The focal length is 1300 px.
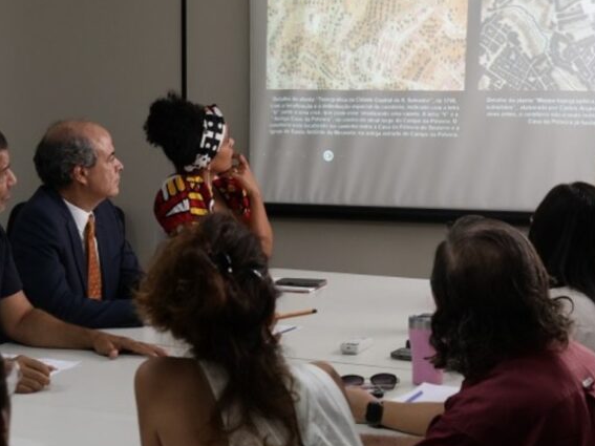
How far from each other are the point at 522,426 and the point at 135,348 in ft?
5.22

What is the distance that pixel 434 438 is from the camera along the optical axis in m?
2.18

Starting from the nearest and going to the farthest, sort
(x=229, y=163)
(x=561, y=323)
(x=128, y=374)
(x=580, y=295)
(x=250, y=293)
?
(x=250, y=293), (x=561, y=323), (x=580, y=295), (x=128, y=374), (x=229, y=163)

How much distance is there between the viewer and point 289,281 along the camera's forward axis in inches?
191

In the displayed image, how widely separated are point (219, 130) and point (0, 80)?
2117mm

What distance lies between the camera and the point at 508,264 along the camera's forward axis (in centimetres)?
224

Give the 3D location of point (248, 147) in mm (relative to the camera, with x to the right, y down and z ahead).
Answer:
(-243, -370, 6378)

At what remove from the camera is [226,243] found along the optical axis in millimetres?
1926

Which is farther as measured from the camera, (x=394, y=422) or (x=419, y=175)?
(x=419, y=175)

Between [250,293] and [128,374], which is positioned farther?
[128,374]

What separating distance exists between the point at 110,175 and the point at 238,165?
1198 mm

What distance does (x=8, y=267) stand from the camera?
3749 millimetres

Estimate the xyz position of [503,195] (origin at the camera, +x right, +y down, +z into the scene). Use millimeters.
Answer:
(946, -124, 6022)

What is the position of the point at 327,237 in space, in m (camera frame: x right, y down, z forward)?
(0.15, 0.07, 6.29)

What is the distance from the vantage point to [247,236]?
6.42 feet

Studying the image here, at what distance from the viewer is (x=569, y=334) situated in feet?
7.50

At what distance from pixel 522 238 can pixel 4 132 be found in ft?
16.0

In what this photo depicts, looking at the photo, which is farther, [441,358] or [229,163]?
[229,163]

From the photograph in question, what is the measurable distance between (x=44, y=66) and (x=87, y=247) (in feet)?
8.69

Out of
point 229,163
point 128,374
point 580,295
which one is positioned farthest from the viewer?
point 229,163

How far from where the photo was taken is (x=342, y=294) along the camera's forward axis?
15.3ft

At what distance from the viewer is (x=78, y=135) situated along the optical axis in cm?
417

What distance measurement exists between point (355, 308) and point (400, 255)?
183cm
